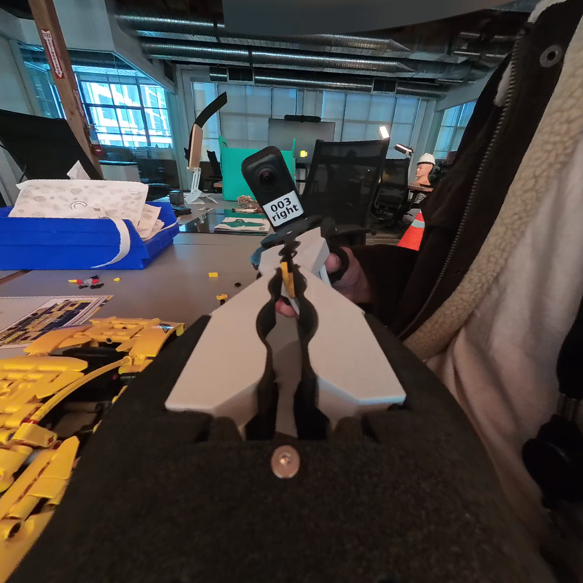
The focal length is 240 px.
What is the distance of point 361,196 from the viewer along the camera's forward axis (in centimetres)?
115.7

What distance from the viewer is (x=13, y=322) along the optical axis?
0.322 metres

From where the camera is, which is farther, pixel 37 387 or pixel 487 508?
pixel 37 387

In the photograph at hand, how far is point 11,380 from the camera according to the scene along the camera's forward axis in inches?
6.40

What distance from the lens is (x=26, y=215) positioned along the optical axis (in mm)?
476

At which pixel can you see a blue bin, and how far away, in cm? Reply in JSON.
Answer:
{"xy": [72, 243], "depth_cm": 44.6}

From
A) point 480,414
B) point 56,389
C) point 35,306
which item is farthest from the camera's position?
point 35,306

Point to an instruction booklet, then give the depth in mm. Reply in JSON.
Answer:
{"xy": [47, 315], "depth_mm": 339}

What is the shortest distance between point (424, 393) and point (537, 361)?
0.190 metres

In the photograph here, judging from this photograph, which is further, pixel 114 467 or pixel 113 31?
pixel 113 31

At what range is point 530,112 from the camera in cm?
17.4

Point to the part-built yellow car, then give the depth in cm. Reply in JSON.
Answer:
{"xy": [63, 363], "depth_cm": 17.6}

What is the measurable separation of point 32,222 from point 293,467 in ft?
1.961

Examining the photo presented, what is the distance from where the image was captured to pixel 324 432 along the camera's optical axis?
0.197 meters

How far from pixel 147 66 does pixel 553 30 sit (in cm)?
684.1

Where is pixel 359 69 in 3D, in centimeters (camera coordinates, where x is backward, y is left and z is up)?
(-478.5, -133.3, 434.5)

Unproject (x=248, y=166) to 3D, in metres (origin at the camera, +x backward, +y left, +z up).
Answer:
(-0.244, 0.043, 0.125)

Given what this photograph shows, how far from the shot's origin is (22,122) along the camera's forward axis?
3.300ft

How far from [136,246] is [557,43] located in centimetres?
55.9

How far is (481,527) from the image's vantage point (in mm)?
42
